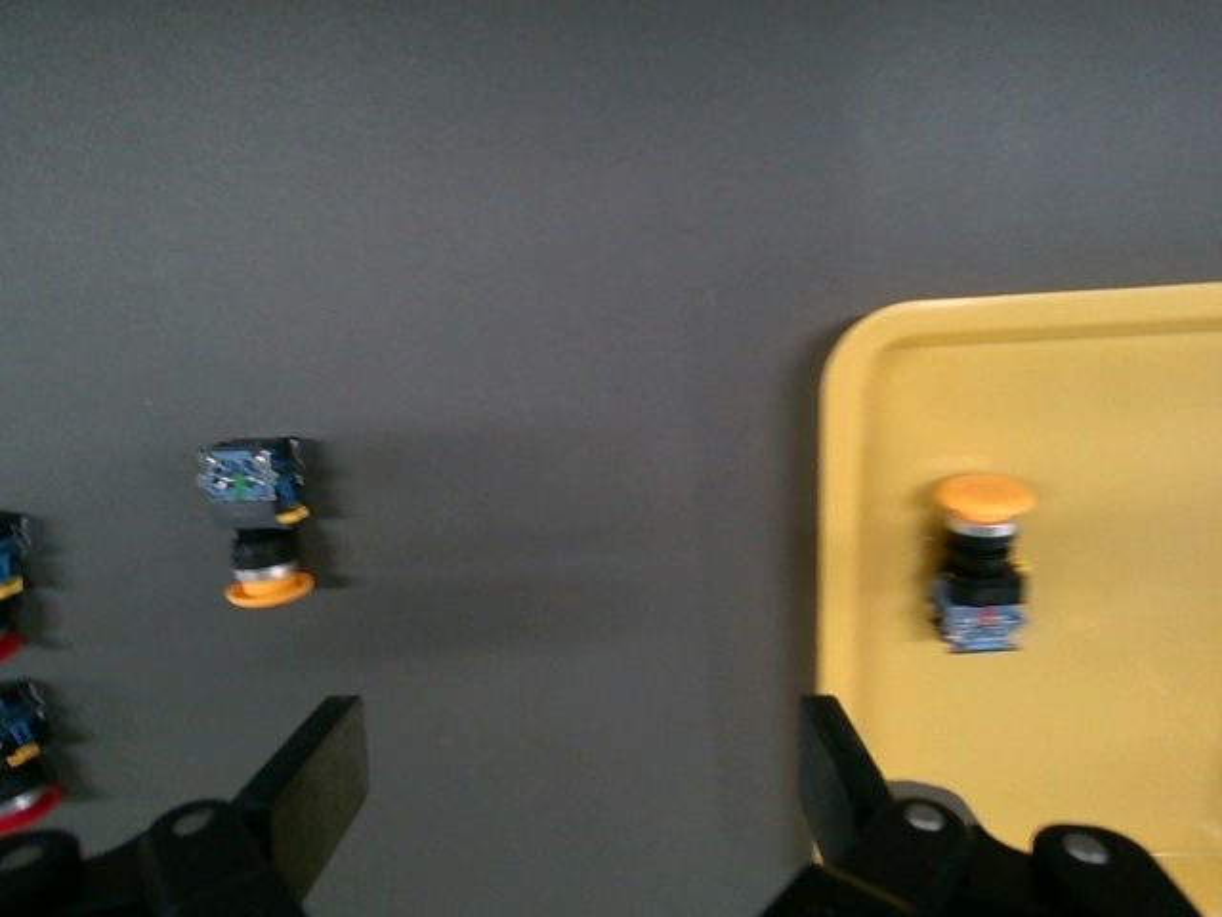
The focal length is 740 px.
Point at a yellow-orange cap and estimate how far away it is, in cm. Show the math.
Position in the image: (978, 497)
Edges: (936, 499), (1035, 499)
Apparent size = 1035 - 936 = 99 px
True size: about 4.1 cm
Depth = focal length * true size / apparent size = 740 * 4.1 / 99 = 30.6 cm
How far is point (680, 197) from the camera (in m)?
0.32
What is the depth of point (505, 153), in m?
0.32
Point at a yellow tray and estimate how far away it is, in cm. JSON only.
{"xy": [1083, 396], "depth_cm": 33.4}
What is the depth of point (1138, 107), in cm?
30.4
